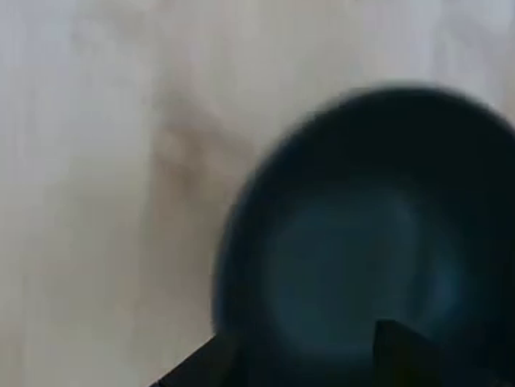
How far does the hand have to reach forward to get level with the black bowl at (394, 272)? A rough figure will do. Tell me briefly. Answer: Roughly 13 centimetres.
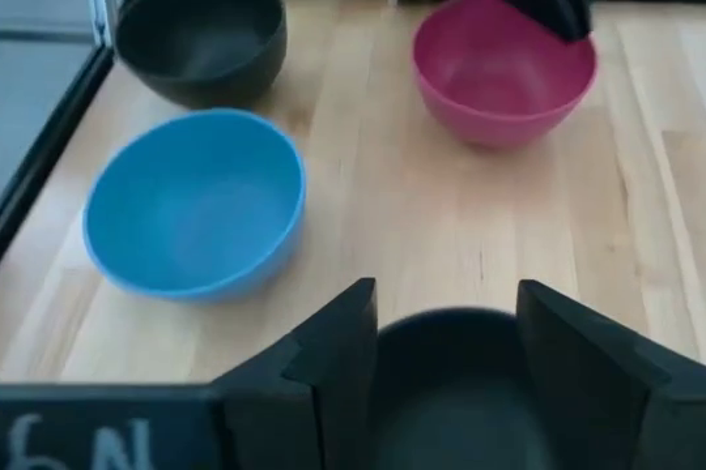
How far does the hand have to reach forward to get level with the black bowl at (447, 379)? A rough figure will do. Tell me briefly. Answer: Roughly 12 centimetres.
